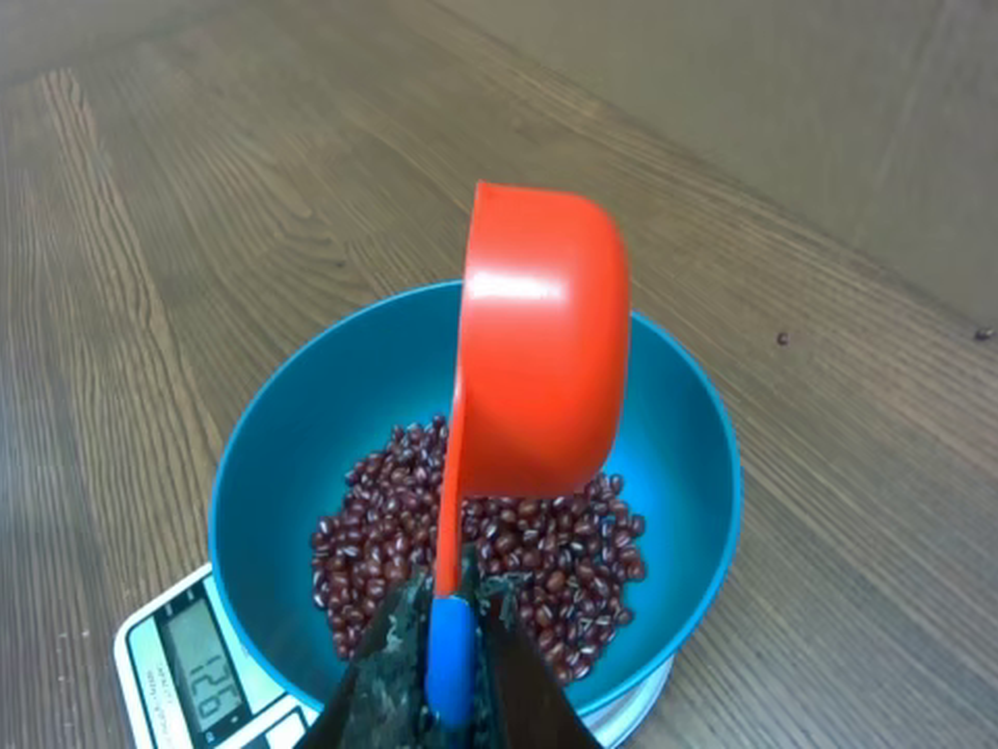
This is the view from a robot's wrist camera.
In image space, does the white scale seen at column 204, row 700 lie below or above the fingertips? Below.
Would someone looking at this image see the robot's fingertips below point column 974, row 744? No.
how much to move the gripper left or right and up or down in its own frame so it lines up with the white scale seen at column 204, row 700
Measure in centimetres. 10.3 centimetres left and 15.3 centimetres down.
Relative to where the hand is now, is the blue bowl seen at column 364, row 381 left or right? Left.
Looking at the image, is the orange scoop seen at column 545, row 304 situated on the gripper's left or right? Right.
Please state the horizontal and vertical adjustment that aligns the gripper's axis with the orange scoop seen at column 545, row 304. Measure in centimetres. 1.2 centimetres right and 3.7 centimetres up.
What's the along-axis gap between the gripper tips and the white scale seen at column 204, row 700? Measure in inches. Approx. 4.4 inches.
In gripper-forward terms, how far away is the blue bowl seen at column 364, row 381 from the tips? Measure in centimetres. Approx. 18.1 centimetres.
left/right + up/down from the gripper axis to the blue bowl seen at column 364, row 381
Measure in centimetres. 4.4 centimetres left and 4.9 centimetres down.
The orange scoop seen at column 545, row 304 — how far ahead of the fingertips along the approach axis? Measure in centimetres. Approx. 2.7 centimetres.
